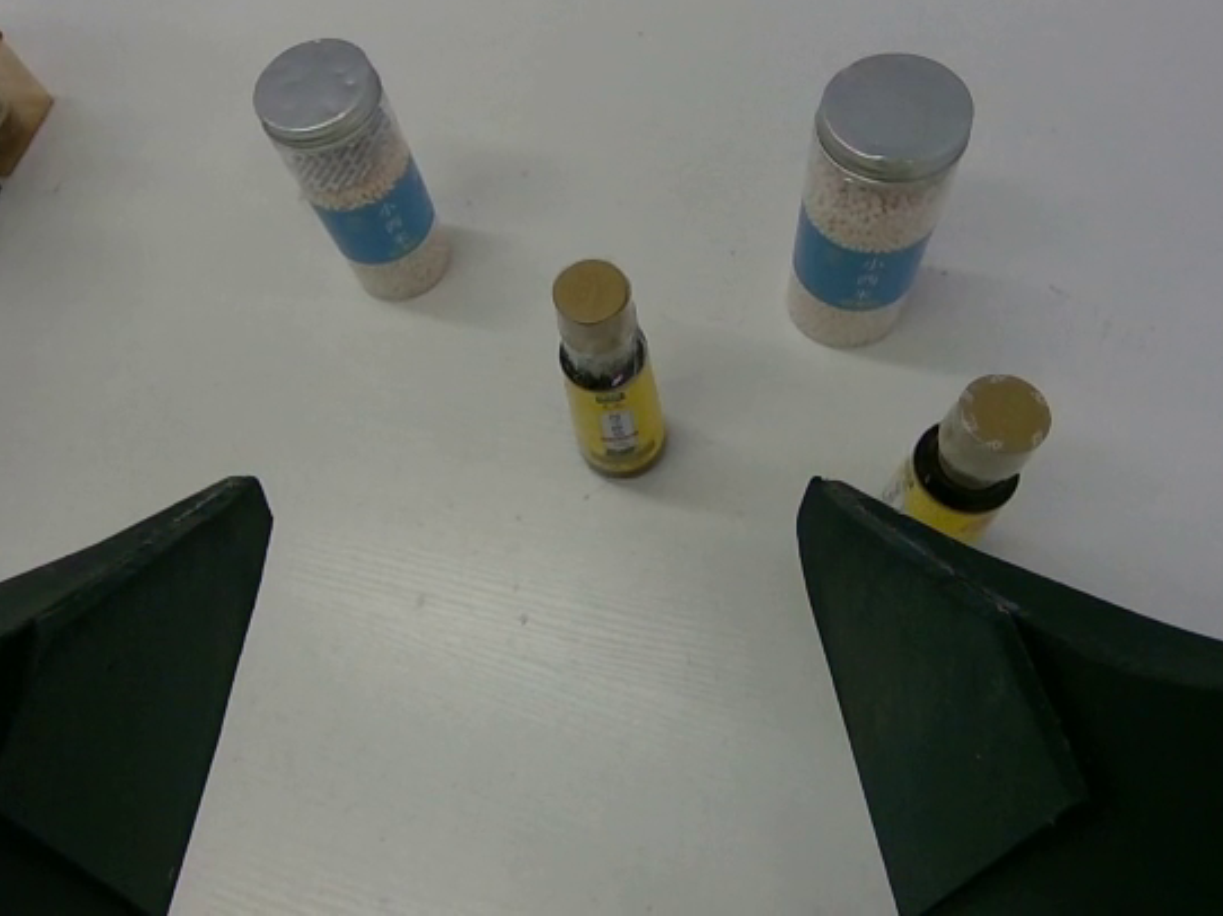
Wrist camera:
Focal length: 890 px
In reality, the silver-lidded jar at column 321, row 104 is 5.6 cm wide.
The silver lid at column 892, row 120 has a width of 5.6 cm.
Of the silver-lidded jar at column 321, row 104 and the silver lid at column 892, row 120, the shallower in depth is the silver lid.
